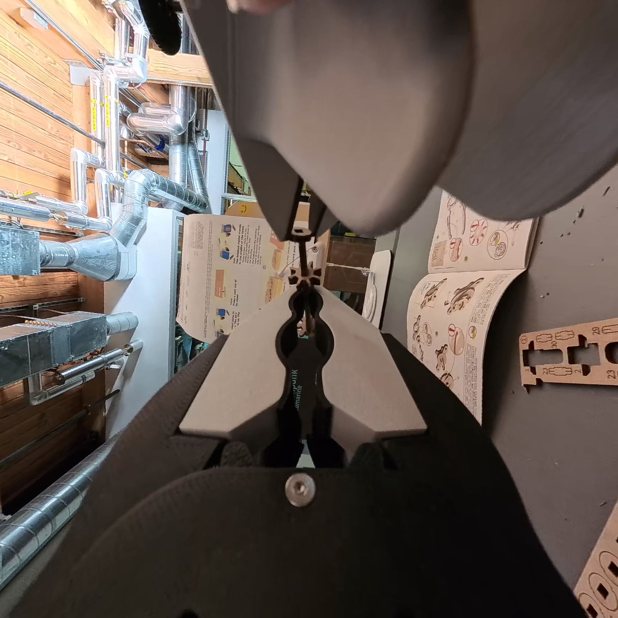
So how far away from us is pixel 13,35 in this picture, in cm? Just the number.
206.5
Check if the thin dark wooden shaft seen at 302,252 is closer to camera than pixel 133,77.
yes
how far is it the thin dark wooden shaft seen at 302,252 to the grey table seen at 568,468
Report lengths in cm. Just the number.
16.5
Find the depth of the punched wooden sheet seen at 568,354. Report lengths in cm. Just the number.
13.1
